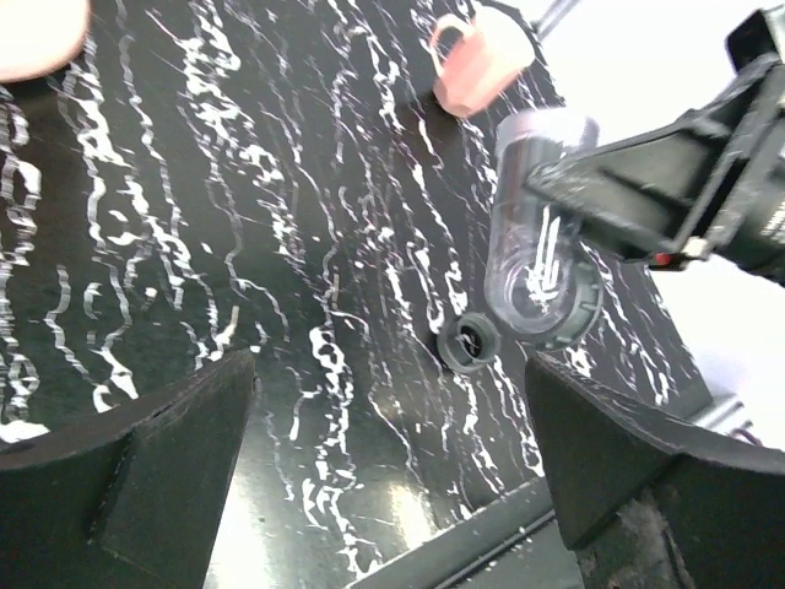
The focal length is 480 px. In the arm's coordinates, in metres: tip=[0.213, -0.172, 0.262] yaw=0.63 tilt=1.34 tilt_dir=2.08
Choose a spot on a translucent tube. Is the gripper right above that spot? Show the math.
Translucent tube: at (530, 285)
Where the gripper would land: (222, 452)
Gap right in the image: about 0.105 m
Gap up in the image: about 0.069 m
Image right, in the arm's axes = (cos(yaw), sin(yaw)) = (cos(0.63), sin(0.63)) = (0.808, 0.589)
Image up, in the arm's axes = (-sin(yaw), cos(yaw)) = (-0.589, 0.808)
Move = gap right * image right + gap up * image up = 0.105 * (0.808, 0.589) + 0.069 * (-0.589, 0.808) = (0.044, 0.118) m
Goal = tip + move = (0.213, -0.172) + (0.044, 0.118) = (0.257, -0.054) m
Distance to move = sqrt(0.044^2 + 0.118^2) = 0.126 m
Lined up (within 0.02 m)? 0.126 >= 0.02, so no
